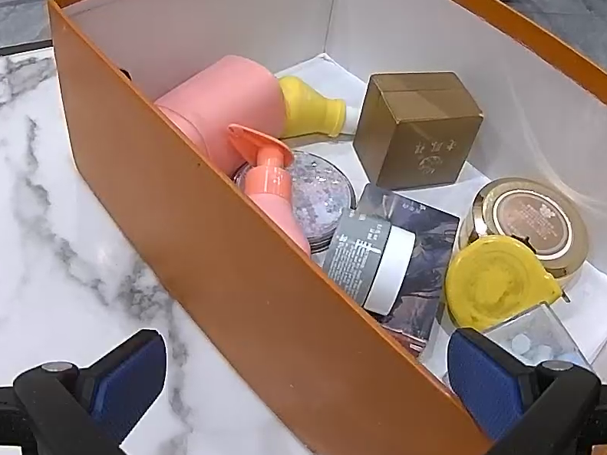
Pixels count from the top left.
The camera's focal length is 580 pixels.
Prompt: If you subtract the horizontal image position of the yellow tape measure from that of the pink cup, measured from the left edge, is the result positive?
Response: no

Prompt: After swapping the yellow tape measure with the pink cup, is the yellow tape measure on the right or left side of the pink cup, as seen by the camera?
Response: left

